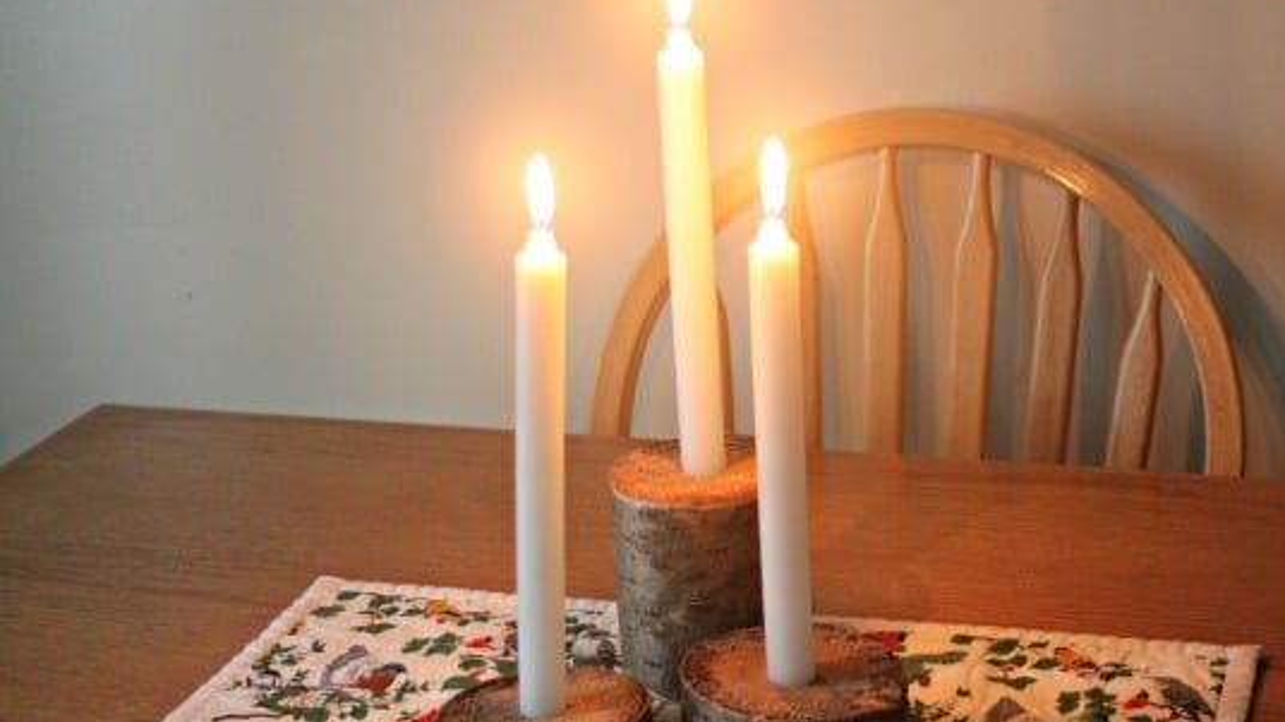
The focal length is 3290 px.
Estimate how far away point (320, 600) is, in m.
1.71
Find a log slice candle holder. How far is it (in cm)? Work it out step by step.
Pixel: (682, 555)
Opposite edges: (665, 696), (727, 437)
Span in the image = sqrt((727 - 665)^2 + (696 - 437)^2) = 266 px
Actual span: about 12.4 cm
Depth = focal length * actual span / span in the image = 3290 * 12.4 / 266 = 153.4 cm
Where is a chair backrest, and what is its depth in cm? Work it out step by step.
Pixel: (969, 296)
Opposite edges: (643, 262), (1223, 329)
Span in the image = sqrt((1223 - 643)^2 + (329 - 262)^2) = 584 px
Actual span: about 37.8 cm
Depth = focal length * actual span / span in the image = 3290 * 37.8 / 584 = 212.9 cm
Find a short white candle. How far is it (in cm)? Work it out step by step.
Pixel: (540, 454)
Opposite edges: (540, 157), (540, 713)
Span in the image = 713 - 157 = 556 px
Actual span: about 24.5 cm
Depth = focal length * actual span / span in the image = 3290 * 24.5 / 556 = 145.0 cm
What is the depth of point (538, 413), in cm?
143.8
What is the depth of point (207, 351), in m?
2.51
